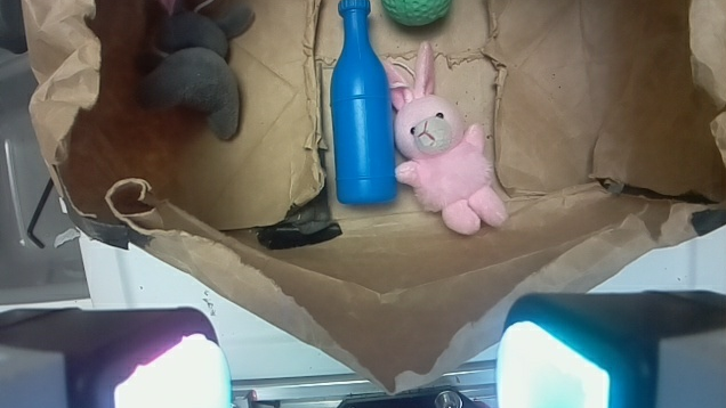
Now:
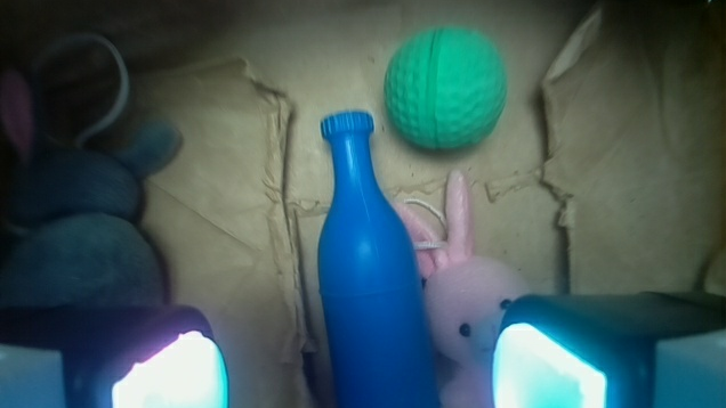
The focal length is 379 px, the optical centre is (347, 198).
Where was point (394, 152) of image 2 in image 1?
[387, 31]
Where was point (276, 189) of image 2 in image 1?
[310, 48]
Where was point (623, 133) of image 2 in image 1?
[549, 26]
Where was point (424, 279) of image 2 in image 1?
[396, 108]
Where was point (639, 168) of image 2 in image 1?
[559, 50]
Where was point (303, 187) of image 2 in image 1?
[326, 50]
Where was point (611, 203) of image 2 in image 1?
[535, 73]
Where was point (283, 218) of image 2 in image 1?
[313, 66]
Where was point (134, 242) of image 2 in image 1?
[226, 67]
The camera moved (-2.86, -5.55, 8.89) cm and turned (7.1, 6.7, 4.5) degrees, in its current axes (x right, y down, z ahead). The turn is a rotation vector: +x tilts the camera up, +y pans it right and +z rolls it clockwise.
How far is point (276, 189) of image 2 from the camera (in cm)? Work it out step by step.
Same point in image 1: (310, 48)
Lens distortion: small
With the camera's turn undone = (310, 48) rotated by (-7.1, -6.7, -4.5) degrees = (257, 103)
Parallax in y = 103 - 189 = -86 px
Pixels from centre = 103 - 198 = -95 px
Depth = (focal length · move down - pixels from centre · move ahead) / parallax = (379 · (-5.55) - (-95) · 8.89) / (-86) = (-2103.45 - (-844.55)) / (-86) = -1258.9 / (-86) = 14.6 cm
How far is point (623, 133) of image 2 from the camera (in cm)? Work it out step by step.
Same point in image 1: (549, 26)
Lens distortion: too large to triangulate
Estimated depth ≈ 14.9 cm
